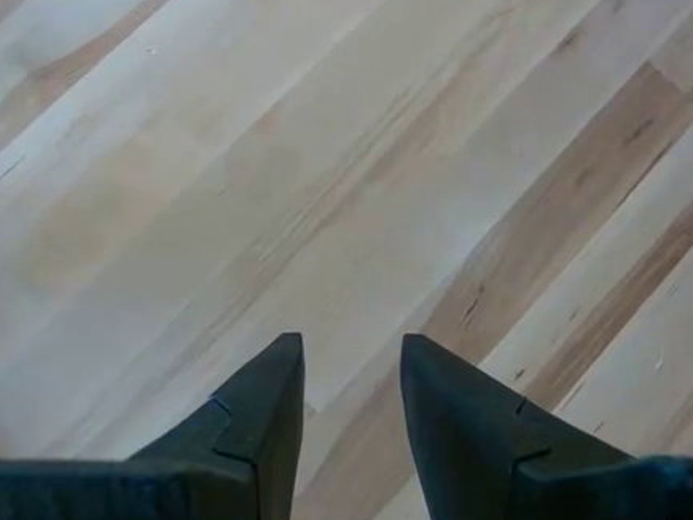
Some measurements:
**Question:** The point at 13,407: less than 10 cm from camera?
**Answer:** No

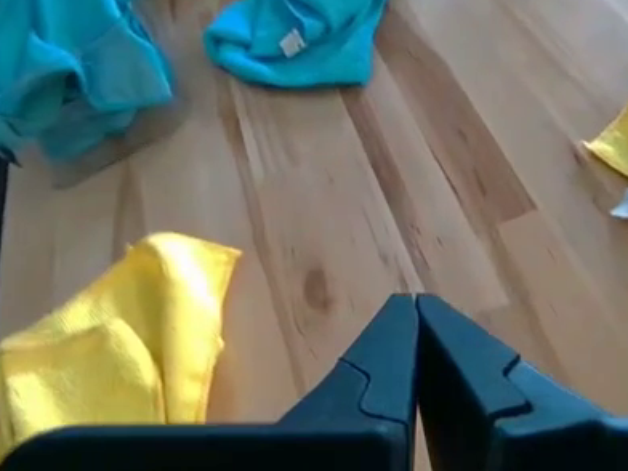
**Question:** The point at 402,111: less than 20 cm from camera?
**Answer:** No

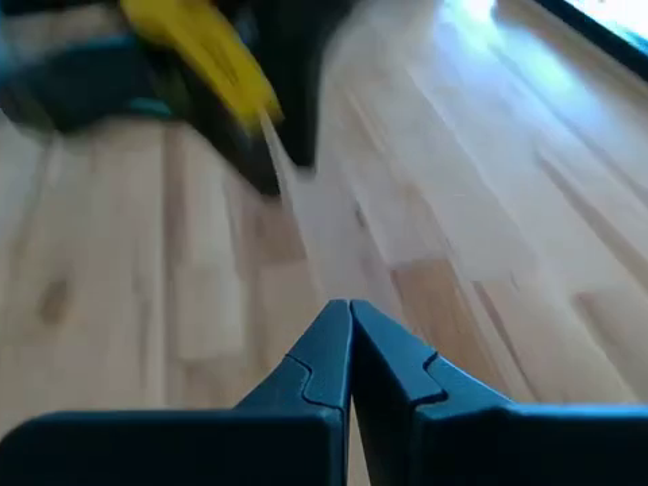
**Question:** The point at 276,19: less than 10 cm from camera?
**Answer:** No

